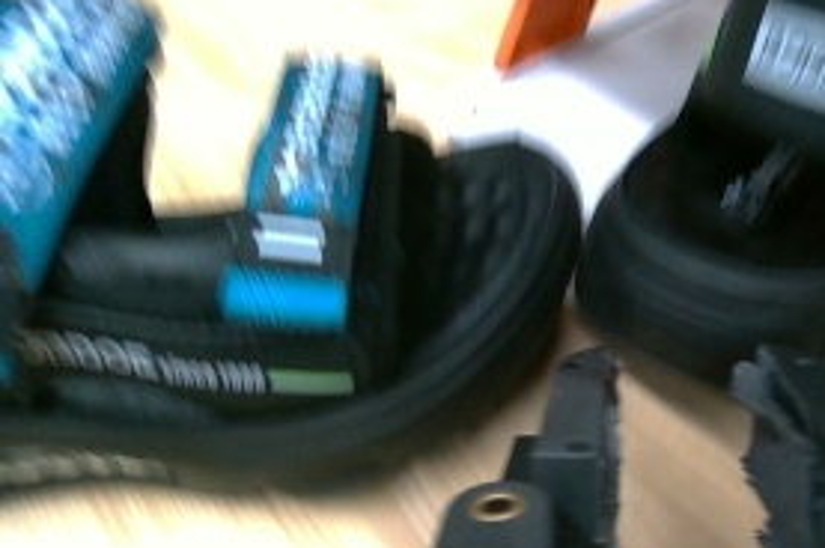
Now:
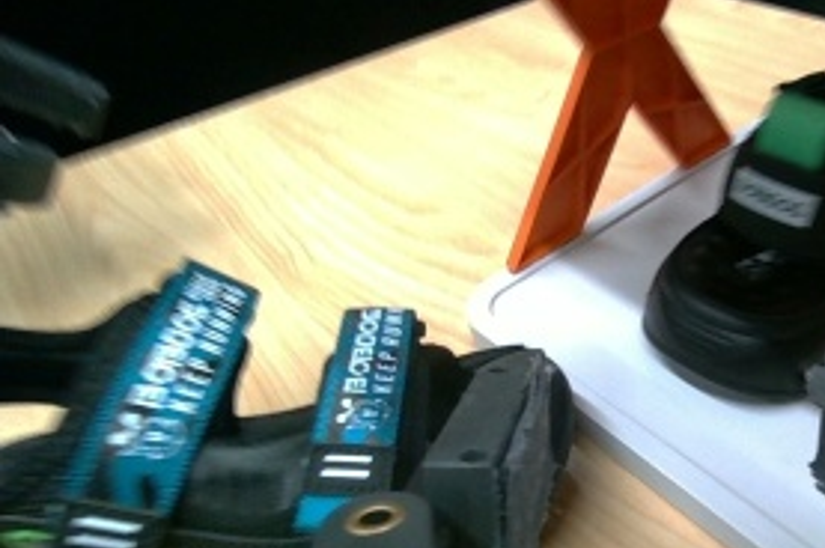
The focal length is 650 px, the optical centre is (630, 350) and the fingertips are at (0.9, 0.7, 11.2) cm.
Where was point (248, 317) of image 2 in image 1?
[150, 51]
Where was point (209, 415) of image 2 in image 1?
[92, 166]
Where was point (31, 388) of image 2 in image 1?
out of view
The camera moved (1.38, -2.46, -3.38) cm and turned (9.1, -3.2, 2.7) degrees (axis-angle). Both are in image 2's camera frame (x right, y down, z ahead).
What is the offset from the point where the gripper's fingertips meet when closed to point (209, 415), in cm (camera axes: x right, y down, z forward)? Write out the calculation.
In image 1: (92, 166)
Lens distortion: small
Corrected for the turn = (92, 166) rotated by (-9.1, 3.2, -2.7) degrees = (159, 302)
Disparity in y = 302 - 415 = -113 px
Pixels from centre = 302 - 350 = -48 px
Depth = (focal length * move down - pixels from centre * move ahead) / disparity = (650 * (-2.46) - (-48) * (-3.38)) / (-113) = (-1599 - 162.24) / (-113) = -1761.24 / (-113) = 15.6 cm
Right of the camera = (x - centre x) * depth / focal length = (209 - 630) * 15.6 / 650 = -10.1 cm
Down from the camera = (y - centre y) * depth / focal length = (415 - 350) * 15.6 / 650 = 1.6 cm
From the fingertips = (right, down, depth) - fingertips = (-10.1, 1.6, 15.6) - (0.9, 0.7, 11.2) = (-11.0, 0.9, 4.4) cm
Would closing now pinch that exact spot? no
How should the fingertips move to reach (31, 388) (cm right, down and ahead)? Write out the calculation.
In image 1: out of view, so can't triangulate
Depth ≈ 14.9 cm
Right of the camera ≈ -13.9 cm
Down from the camera ≈ 0.9 cm
From the fingertips = (right, down, depth) - fingertips = (-13.9, 0.9, 14.9) - (0.9, 0.7, 11.2) = (-14.8, 0.2, 3.7) cm
Would closing now pinch that exact spot? no
